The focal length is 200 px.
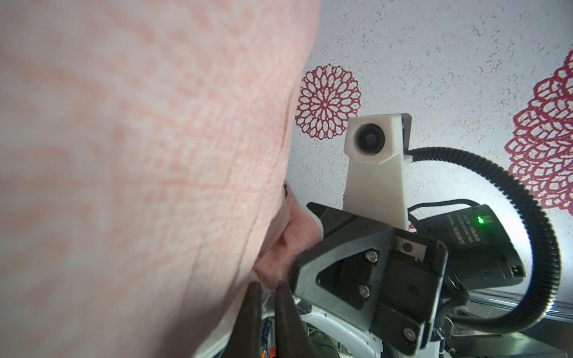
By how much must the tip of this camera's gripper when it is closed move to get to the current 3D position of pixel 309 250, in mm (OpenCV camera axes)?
(17, -13, 15)

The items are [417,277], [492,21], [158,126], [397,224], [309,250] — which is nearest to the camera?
[158,126]

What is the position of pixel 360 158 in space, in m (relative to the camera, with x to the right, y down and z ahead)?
(0.062, -0.013, 0.150)

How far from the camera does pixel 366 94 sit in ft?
1.66

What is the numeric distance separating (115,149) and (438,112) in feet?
2.02

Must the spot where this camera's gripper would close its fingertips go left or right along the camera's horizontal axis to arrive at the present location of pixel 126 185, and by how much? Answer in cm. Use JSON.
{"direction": "left", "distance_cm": 3.2}

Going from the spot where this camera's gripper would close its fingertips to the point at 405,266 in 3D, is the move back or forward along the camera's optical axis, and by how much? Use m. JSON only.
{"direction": "forward", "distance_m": 0.038}

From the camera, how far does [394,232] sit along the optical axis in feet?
0.48

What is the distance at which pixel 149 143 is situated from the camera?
1.65 inches

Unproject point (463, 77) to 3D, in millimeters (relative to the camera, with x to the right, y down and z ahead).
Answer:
(406, -205, 436)

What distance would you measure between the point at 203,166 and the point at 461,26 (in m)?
0.60

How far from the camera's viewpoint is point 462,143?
482 mm

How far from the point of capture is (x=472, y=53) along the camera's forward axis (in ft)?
1.37

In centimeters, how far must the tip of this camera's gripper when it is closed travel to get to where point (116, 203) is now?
7.8

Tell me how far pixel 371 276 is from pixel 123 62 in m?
0.15

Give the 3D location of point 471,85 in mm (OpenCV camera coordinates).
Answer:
(425, -188, 437)

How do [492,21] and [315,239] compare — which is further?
[492,21]

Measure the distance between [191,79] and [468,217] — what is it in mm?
252

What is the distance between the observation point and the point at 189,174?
0.05 m

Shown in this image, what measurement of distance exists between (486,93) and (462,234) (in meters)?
0.44

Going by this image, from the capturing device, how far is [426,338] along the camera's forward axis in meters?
0.13

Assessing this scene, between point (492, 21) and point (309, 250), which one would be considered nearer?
point (309, 250)

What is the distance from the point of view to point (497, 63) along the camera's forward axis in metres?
0.41

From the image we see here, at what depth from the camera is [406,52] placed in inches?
17.72

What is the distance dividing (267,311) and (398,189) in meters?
0.12

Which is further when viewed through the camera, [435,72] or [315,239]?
[435,72]

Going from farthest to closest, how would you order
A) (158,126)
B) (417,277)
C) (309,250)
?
1. (417,277)
2. (309,250)
3. (158,126)
